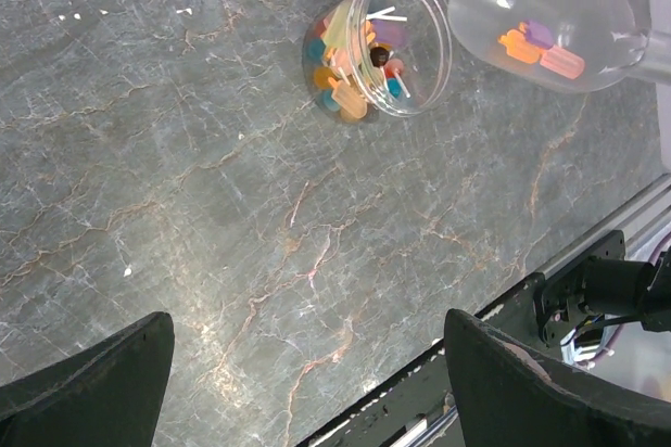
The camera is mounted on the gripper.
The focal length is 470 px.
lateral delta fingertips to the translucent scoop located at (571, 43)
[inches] In the left-right direction, the translucent scoop located at (571, 43) is displaced from the claw by 6.1 in right.
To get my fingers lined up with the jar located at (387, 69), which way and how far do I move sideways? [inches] Seen from the wrist camera, the jar located at (387, 69) is offset from the fingertips by 2.3 in right.
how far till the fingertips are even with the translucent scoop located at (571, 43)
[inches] Looking down the gripper's axis, the fingertips are behind the translucent scoop located at (571, 43) by 7.5 in.
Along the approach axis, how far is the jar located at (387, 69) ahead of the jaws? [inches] The axial distance from the jaws to the jar located at (387, 69) is 9.7 in.
